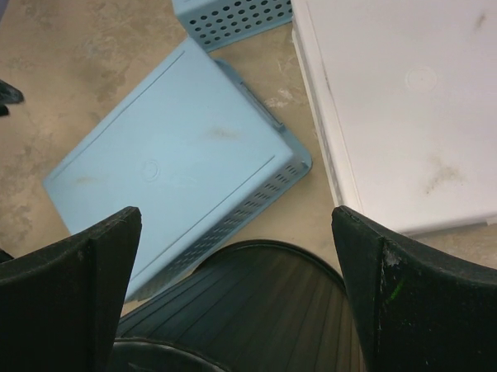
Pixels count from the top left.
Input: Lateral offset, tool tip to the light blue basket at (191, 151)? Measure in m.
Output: left by 0.049 m
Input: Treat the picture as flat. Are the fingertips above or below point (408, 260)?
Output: above
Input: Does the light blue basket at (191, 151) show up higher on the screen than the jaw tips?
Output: yes
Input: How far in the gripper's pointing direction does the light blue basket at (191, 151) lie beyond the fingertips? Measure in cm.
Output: approx. 16.3 cm
